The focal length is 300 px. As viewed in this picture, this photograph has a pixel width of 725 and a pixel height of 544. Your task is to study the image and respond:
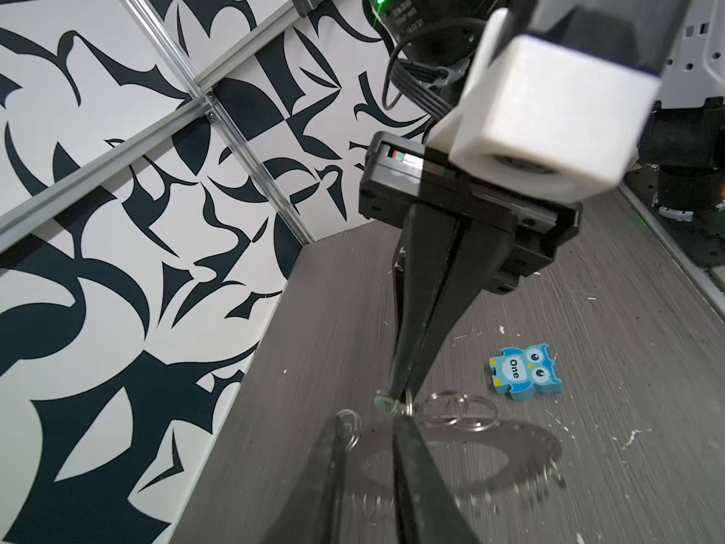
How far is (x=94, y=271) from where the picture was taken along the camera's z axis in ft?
1.582

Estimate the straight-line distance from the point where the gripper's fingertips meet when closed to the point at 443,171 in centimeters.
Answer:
10.4

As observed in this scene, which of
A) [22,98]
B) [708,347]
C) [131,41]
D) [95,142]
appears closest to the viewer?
[708,347]

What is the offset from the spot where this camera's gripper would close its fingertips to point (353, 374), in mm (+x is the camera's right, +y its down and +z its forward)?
(-14, 105, 399)

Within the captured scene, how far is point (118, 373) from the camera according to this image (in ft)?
1.587

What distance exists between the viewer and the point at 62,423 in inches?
16.60

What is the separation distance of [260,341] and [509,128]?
0.698m

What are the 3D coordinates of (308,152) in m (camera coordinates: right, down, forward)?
(-0.137, -0.289, 0.771)

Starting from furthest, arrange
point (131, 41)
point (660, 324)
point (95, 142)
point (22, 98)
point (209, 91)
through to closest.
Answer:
point (209, 91)
point (131, 41)
point (95, 142)
point (22, 98)
point (660, 324)

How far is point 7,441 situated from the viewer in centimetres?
38.0

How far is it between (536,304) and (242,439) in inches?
19.81

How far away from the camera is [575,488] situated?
0.284 metres

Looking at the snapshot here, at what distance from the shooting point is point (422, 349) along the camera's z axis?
5.11 inches

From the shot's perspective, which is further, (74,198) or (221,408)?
(221,408)

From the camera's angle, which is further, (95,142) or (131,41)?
(131,41)

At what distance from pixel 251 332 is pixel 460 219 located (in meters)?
0.670

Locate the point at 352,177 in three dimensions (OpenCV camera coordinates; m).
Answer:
(-0.024, -0.235, 0.795)

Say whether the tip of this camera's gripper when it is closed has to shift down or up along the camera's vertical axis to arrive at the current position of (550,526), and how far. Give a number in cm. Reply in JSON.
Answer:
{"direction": "down", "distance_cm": 16.3}

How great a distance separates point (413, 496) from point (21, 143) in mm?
649

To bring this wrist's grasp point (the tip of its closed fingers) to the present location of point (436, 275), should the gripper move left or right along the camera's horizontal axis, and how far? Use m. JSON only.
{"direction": "right", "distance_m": 0.031}

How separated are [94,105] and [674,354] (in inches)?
34.63

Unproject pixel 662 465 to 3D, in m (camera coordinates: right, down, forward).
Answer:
(0.260, 0.156, 0.265)

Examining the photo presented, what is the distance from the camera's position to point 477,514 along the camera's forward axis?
30.6cm

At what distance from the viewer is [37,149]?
0.445 meters

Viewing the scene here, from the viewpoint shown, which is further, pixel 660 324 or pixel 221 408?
pixel 221 408

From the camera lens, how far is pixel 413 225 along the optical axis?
131 mm

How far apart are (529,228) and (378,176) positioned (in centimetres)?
7.7
